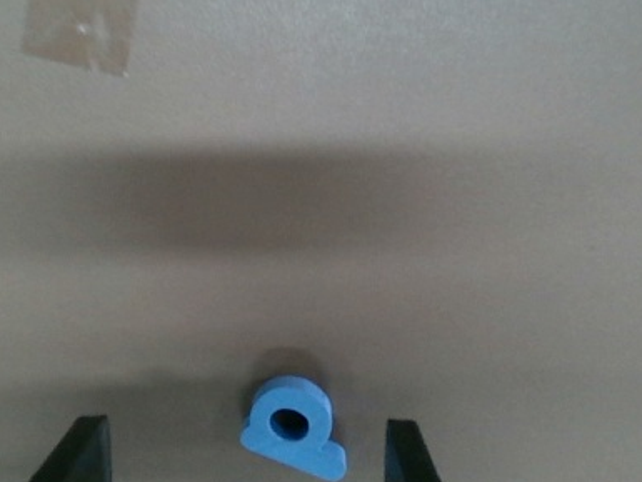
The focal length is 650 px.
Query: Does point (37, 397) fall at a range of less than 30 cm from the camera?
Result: Yes.
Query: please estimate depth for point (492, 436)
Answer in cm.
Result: 19.9 cm.
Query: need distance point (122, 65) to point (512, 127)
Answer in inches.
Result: 4.2 in.
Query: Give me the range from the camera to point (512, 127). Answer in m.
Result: 0.176 m.
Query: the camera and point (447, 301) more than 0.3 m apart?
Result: No.
